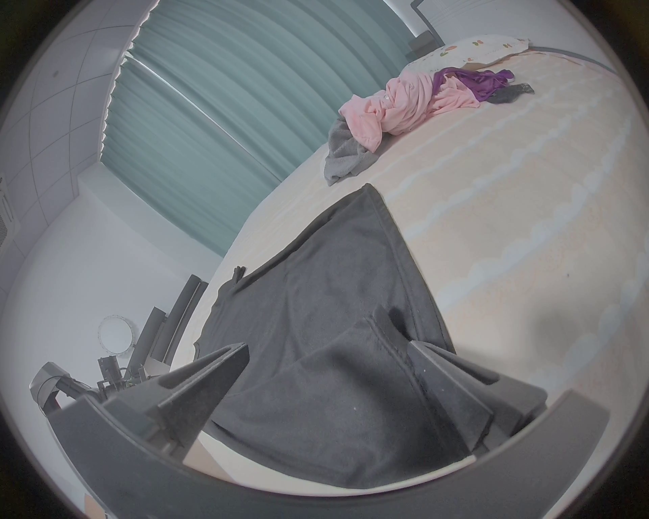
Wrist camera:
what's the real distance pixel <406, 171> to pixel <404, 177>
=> Pixel <406, 171> and pixel <404, 177> sit about 15 millimeters from each other.
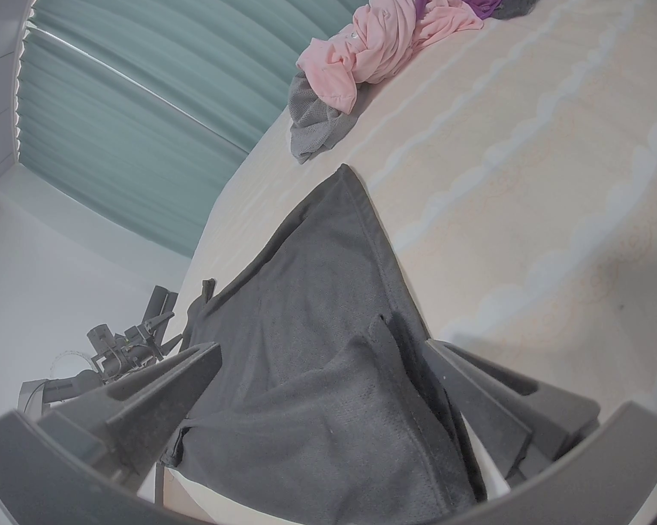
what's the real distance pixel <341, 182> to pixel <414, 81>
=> Pixel <341, 182> and pixel <414, 81> sit about 169 millimeters from each other.
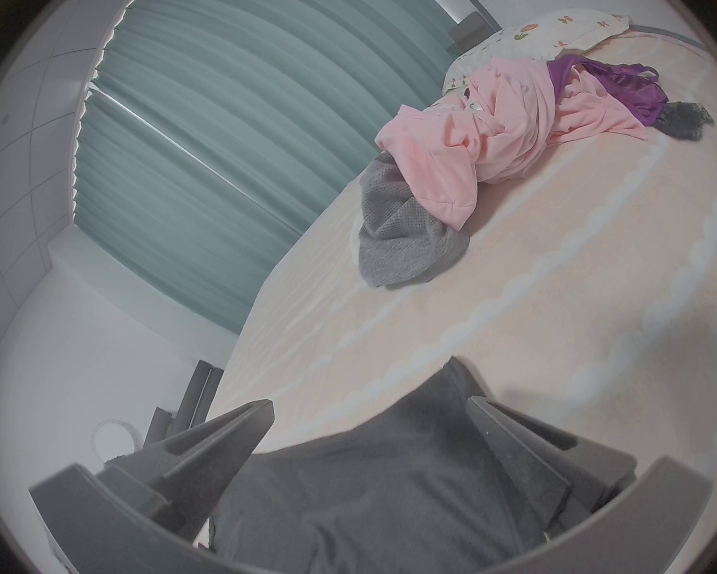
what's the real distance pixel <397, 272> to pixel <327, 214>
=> Pixel <397, 272> and pixel <327, 214> sit about 810 millimeters from each other.
